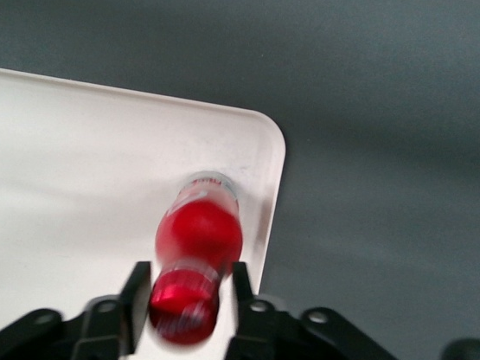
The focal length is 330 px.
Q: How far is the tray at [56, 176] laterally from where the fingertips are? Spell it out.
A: Thirteen centimetres left
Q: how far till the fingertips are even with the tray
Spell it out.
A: Sixteen centimetres
